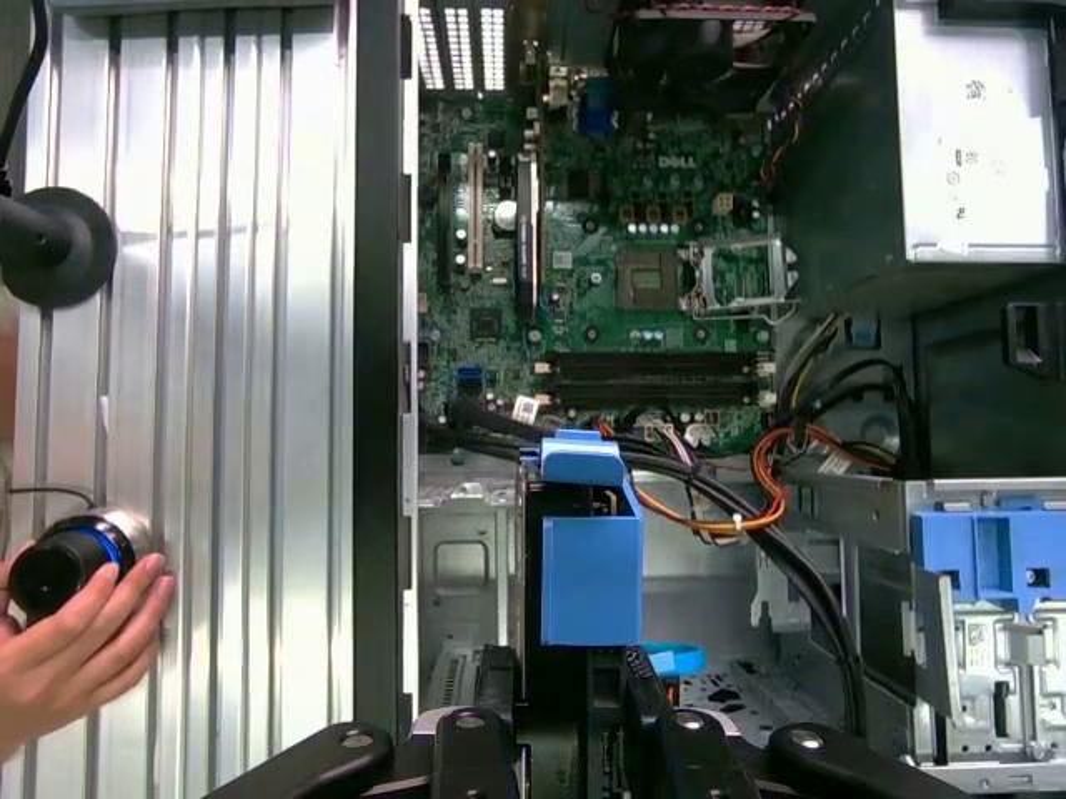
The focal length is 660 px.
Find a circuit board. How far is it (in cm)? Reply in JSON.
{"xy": [630, 200], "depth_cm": 45.5}
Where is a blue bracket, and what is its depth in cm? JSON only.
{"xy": [593, 553], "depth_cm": 12.6}
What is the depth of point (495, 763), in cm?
9.5
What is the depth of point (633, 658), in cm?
13.6
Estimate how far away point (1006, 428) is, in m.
0.372
